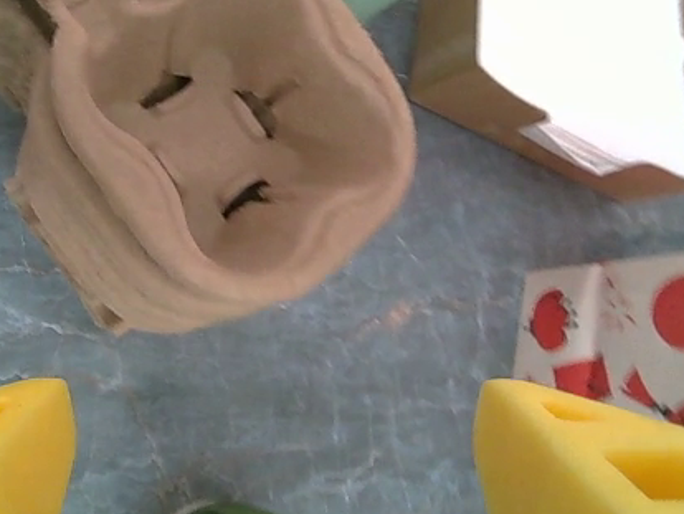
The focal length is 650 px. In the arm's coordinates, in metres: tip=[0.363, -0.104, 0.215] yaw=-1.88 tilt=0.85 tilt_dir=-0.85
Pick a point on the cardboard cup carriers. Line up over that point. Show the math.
Cardboard cup carriers: at (209, 138)
Going straight down, the gripper lands at: (27, 364)
Gap right in the image ≈ 0.040 m
Gap up in the image ≈ 0.078 m
Image right, in the arm's axes = (cos(yaw), sin(yaw)) = (cos(-1.88), sin(-1.88)) = (-0.304, -0.953)
Image up, in the arm's axes = (-sin(yaw), cos(yaw)) = (0.953, -0.304)
Move = gap right × image right + gap up × image up = 0.040 × (-0.304, -0.953) + 0.078 × (0.953, -0.304) = (0.062, -0.062) m
New position = tip + move = (0.363, -0.104) + (0.062, -0.062) = (0.425, -0.166) m
Distance to move = √(0.062² + (-0.062)²) = 0.088 m
Lined up to begin with (within 0.02 m)? 0.088 ≥ 0.02, so no
